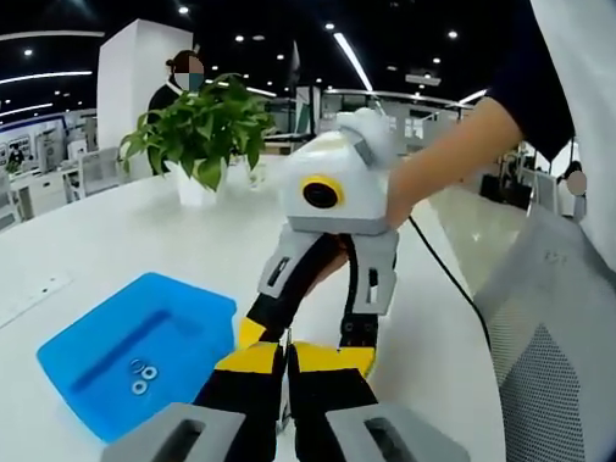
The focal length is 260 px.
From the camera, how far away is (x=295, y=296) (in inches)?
7.22

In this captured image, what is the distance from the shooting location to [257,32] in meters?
3.138

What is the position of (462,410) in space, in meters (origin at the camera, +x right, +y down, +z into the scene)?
(0.140, 0.155, 0.153)

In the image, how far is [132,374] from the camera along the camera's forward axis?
6.55 inches

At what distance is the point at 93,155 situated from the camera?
169.3cm

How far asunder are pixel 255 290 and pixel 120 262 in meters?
0.247

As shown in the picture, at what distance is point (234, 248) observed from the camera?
1.392ft

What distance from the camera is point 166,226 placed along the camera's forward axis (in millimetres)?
500

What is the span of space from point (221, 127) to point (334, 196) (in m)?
0.456

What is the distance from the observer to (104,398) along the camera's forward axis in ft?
0.434

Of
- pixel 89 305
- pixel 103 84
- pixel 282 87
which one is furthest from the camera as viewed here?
pixel 282 87

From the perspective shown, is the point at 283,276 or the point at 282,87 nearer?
the point at 283,276

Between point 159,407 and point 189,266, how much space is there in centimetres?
26.0

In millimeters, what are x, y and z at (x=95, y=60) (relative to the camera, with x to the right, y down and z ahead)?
(-3494, -2926, 2471)

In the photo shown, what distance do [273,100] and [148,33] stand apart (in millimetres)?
3249

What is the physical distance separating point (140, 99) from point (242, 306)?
3188 millimetres

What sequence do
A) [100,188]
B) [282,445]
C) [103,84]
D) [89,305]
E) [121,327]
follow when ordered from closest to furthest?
1. [282,445]
2. [121,327]
3. [89,305]
4. [100,188]
5. [103,84]

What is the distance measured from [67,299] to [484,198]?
5.978m

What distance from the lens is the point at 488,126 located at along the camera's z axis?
20.2cm

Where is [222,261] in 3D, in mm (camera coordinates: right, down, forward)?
(-132, 48, 382)

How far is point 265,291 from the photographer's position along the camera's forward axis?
18.5cm

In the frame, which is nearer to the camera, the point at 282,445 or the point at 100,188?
the point at 282,445

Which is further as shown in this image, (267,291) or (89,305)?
(89,305)
